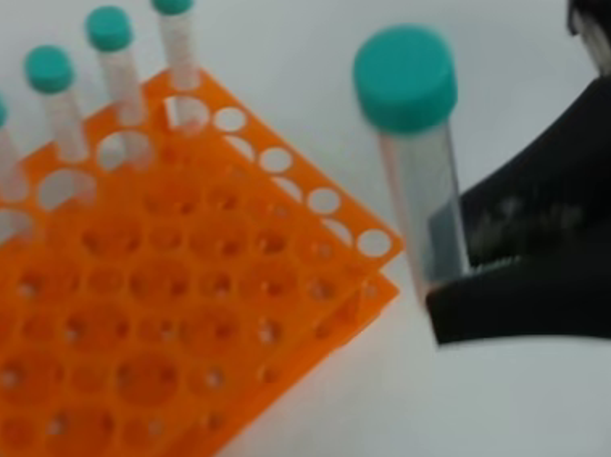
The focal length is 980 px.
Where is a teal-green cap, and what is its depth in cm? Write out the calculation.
Pixel: (407, 87)
Opposite edges: (393, 28), (417, 132)
Size in the image = √((417 − 393)² + (132 − 28)²) = 107 px
Physical size ≈ 2.4 cm
Depth = focal length × physical size / size in the image = 980 × 2.4 / 107 = 22.0 cm
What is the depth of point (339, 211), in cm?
49.7
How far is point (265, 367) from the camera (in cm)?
46.9
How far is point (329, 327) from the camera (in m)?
0.491
